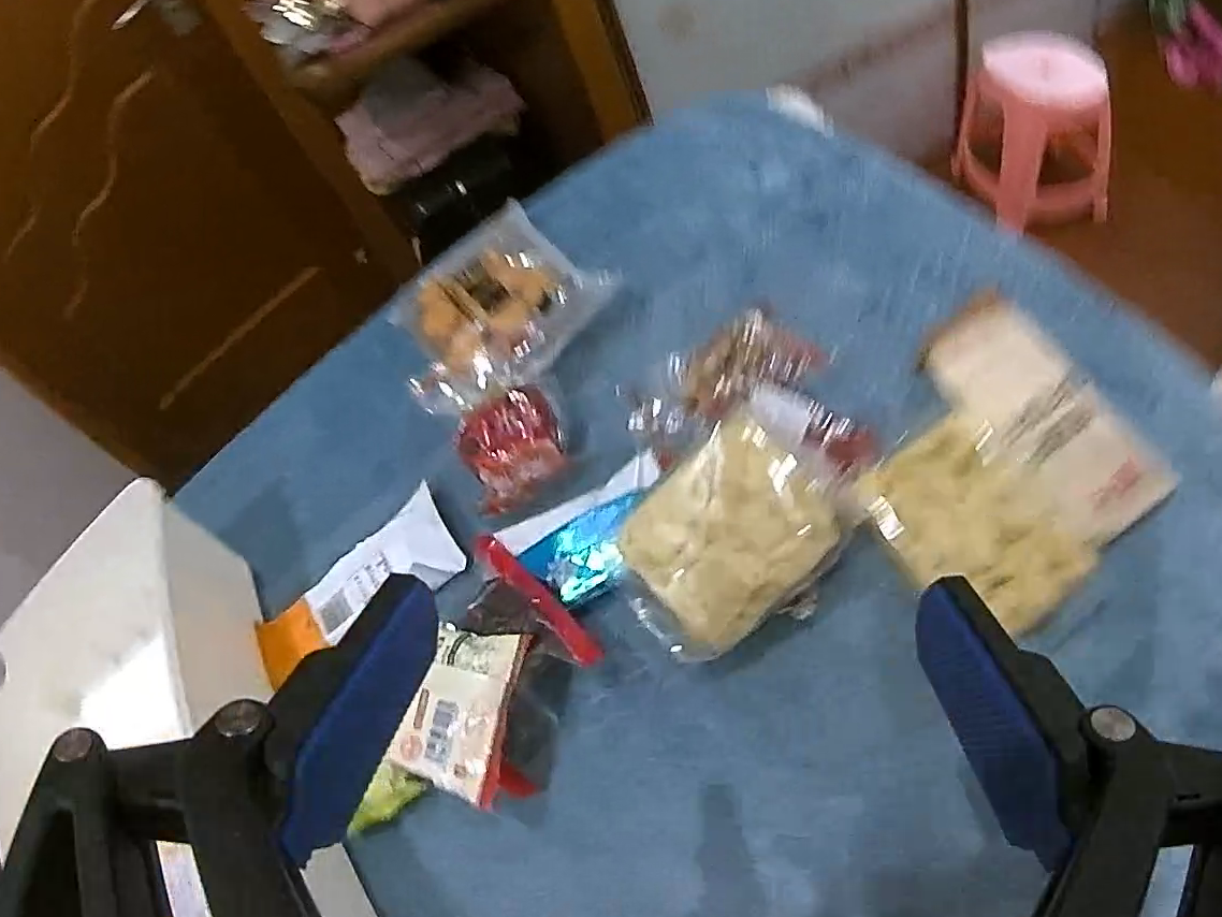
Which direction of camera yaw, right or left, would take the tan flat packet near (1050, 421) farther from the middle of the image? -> left
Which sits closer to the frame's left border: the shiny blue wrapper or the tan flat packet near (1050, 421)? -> the shiny blue wrapper
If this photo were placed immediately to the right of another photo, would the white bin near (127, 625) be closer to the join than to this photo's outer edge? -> yes
